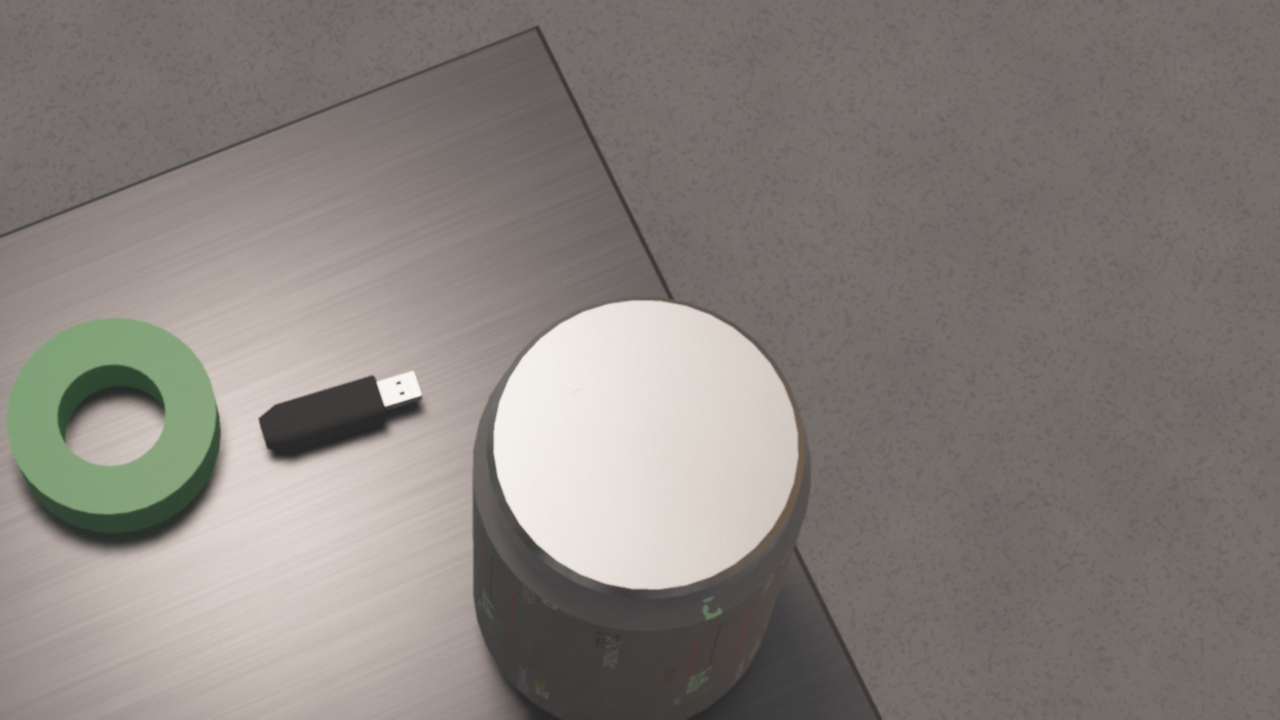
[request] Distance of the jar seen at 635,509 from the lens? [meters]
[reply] Around 0.76 meters
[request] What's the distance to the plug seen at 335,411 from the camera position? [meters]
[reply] Around 0.90 meters
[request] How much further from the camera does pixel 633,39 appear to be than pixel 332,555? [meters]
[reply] Around 0.92 meters
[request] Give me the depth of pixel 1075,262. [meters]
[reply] Around 1.79 meters
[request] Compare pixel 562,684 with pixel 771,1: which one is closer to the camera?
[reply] Pixel 562,684
